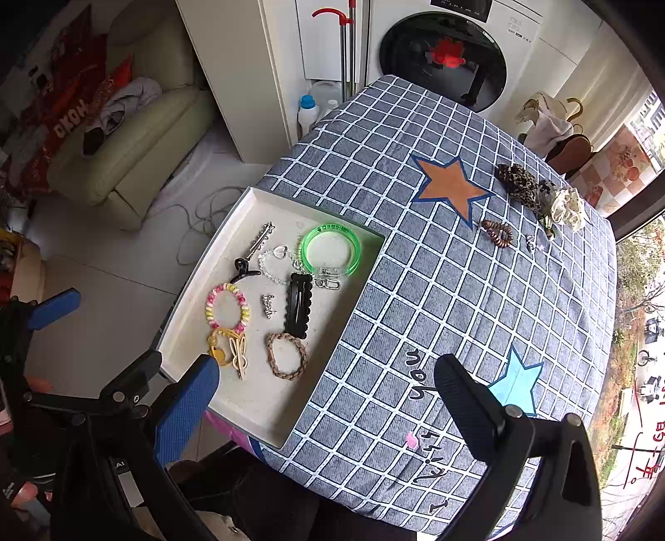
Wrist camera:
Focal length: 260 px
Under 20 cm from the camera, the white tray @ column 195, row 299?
No.
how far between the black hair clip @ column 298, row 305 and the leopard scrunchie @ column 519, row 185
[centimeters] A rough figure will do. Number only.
43
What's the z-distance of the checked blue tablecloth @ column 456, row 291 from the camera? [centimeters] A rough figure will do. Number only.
33
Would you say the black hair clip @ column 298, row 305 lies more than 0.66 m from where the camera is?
No.
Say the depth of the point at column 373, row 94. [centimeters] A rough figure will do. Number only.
45
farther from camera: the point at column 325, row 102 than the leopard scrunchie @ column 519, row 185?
Yes.
